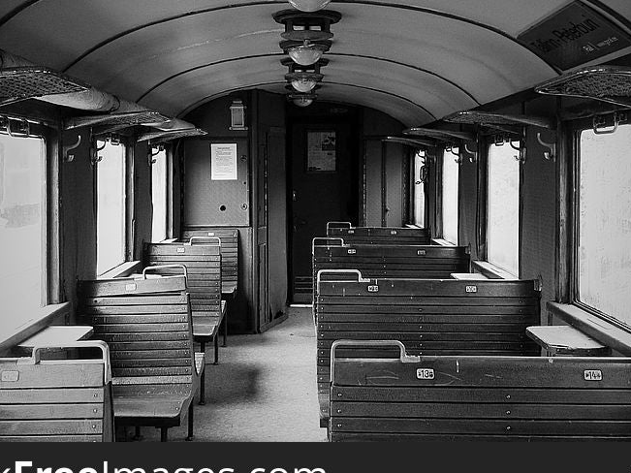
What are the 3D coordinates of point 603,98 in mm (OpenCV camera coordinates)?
(1389, -666, 4117)

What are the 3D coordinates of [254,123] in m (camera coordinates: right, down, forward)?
(-0.83, -1.53, 11.58)

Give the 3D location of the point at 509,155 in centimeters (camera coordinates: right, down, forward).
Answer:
(180, -75, 792)

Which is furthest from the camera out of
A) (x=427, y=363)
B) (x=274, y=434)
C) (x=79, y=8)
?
(x=274, y=434)

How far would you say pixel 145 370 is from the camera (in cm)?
601

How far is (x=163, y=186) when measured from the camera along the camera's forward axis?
11.1 meters

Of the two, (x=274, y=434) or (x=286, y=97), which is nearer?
(x=274, y=434)

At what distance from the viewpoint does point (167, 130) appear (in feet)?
28.8

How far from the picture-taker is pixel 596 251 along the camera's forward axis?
5.55 metres

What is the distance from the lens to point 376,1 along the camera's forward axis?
553 cm

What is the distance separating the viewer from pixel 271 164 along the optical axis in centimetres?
1214

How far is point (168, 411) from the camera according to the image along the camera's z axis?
17.6ft

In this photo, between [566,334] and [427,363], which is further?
[566,334]

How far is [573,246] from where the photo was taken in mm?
5850

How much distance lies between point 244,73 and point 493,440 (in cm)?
653

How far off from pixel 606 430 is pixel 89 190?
4740mm

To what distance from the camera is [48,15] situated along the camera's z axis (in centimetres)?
455

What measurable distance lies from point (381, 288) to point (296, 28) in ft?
6.63

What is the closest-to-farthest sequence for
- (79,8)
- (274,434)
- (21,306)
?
(79,8) < (21,306) < (274,434)

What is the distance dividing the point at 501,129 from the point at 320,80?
4.05 metres

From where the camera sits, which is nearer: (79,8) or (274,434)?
(79,8)

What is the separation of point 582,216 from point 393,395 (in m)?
2.64

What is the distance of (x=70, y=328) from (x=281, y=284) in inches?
270
